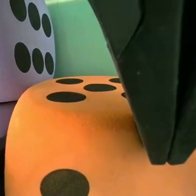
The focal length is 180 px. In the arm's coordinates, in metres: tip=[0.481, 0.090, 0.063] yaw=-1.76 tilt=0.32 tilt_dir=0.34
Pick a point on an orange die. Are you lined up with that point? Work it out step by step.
Orange die: pixel (83, 136)
Spot straight below the gripper: (95, 130)
Error right in the picture ≈ 0.000 m
Error up in the picture ≈ 0.009 m (measured in the arm's xy plane; from this camera angle, the point appears below the landing spot)
Picture right, in the arm's axes = (cos(yaw), sin(yaw)) = (cos(-1.76), sin(-1.76)) = (-0.188, -0.982)
Picture up, in the arm's axes = (-sin(yaw), cos(yaw)) = (0.982, -0.188)
Move = error right × picture right + error up × picture up = 0.000 × (-0.188, -0.982) + 0.009 × (0.982, -0.188) = (0.009, -0.002) m
Target = tip + move = (0.481, 0.090) + (0.009, -0.002) = (0.490, 0.088) m
Length of the move = √(0.009² + (-0.002)²) = 0.009 m
Lined up (within 0.02 m)? 0.009 < 0.02, so yes
